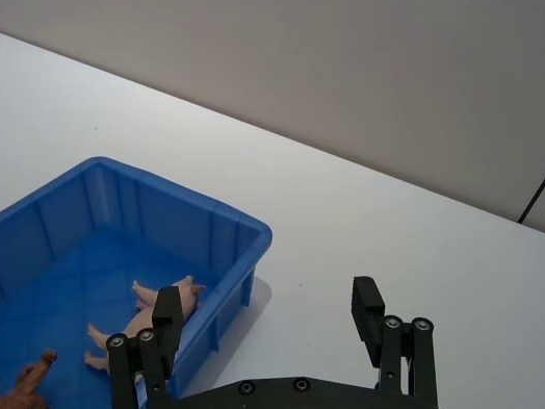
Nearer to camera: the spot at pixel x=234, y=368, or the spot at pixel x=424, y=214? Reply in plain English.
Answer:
Looks like the spot at pixel x=234, y=368.
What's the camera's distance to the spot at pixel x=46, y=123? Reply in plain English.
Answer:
Its depth is about 52.2 cm.
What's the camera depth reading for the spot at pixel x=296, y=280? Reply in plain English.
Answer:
I'd say 36.6 cm.
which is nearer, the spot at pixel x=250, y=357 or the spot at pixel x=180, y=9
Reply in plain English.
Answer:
The nearer one is the spot at pixel x=250, y=357.
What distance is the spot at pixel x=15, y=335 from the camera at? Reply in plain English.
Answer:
Depth: 28.8 cm.
